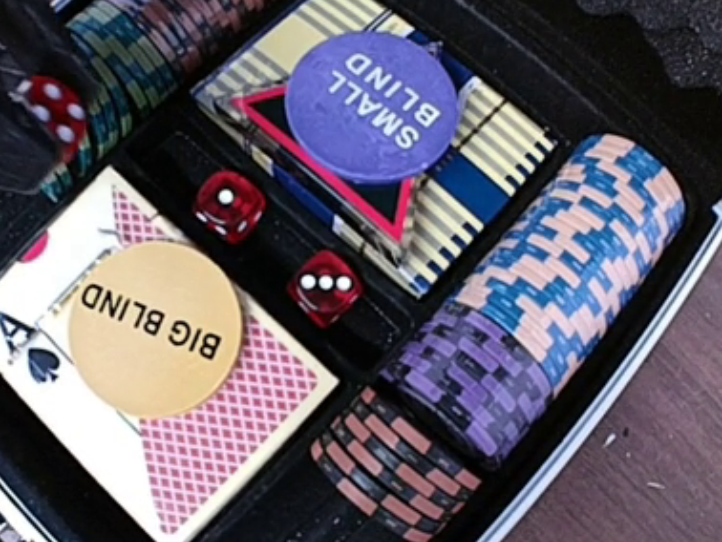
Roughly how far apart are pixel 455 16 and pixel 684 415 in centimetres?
14.8

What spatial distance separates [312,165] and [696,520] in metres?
0.170

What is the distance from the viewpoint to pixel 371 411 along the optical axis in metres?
0.154

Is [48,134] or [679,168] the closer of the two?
[48,134]

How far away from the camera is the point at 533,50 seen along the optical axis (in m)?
0.180

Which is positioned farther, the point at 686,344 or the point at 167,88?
the point at 686,344

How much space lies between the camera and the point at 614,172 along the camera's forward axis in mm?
168

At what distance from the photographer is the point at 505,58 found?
0.188 m

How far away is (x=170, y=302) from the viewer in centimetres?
16.2

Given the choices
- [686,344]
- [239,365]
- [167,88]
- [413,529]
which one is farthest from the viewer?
[686,344]

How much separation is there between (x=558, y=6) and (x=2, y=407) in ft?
0.647

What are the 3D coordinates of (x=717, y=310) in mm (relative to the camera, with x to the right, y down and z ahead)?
(128, 12, 208)

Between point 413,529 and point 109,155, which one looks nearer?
point 413,529

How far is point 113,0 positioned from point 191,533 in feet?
0.497

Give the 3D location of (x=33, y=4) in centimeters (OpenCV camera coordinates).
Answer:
(-6.3, -5.4, 10.9)

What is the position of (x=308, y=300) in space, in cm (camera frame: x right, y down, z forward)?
(-1.4, 0.8, 17.5)

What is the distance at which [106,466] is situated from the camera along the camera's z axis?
154mm

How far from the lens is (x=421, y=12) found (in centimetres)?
19.8

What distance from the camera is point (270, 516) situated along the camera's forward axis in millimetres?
173

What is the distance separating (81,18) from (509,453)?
170 mm

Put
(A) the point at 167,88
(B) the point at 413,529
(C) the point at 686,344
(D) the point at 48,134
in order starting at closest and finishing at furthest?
(D) the point at 48,134 < (B) the point at 413,529 < (A) the point at 167,88 < (C) the point at 686,344

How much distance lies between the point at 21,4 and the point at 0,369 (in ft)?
0.330

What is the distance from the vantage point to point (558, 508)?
0.614 ft
